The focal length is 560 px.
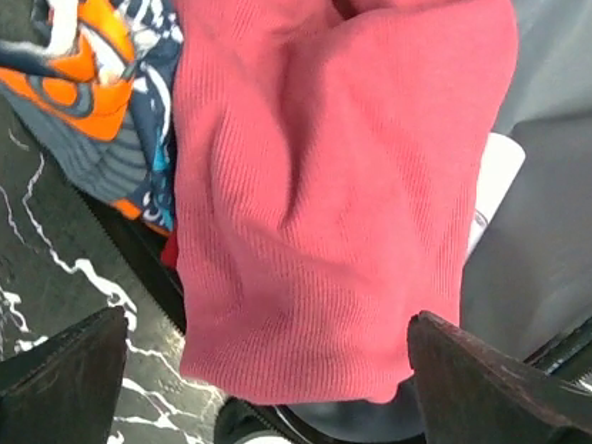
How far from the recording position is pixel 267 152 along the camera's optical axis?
0.607ft

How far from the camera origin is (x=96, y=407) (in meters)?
0.119

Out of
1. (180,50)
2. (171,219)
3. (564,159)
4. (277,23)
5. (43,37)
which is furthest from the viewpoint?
(564,159)

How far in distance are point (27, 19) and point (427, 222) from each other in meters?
0.159

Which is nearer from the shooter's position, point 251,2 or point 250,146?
point 250,146

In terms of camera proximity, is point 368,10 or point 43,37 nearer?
point 43,37

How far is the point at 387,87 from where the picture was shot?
0.687 feet

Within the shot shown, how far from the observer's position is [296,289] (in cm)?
17.1

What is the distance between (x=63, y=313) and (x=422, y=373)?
256 millimetres

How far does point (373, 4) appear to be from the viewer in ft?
0.759

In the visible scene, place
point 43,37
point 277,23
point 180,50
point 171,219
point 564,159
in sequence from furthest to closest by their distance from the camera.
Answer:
point 564,159 > point 277,23 > point 171,219 > point 180,50 > point 43,37

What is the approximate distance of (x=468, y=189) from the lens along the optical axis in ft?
0.775

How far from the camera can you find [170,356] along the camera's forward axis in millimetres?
332

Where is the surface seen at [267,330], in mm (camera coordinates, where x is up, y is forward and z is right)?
(-34, 174, -9)

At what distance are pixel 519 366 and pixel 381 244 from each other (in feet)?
0.324

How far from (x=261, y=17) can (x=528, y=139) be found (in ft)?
0.632

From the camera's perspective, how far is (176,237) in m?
0.204

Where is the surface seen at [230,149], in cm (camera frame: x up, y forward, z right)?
(2.3, 17.7, -2.1)

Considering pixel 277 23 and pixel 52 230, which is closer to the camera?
pixel 277 23

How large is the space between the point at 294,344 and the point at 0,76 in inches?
4.59

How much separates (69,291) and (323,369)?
0.684 feet

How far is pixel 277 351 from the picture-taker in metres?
0.172

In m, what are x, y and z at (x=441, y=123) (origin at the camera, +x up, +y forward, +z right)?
(0.038, 0.219, 0.056)
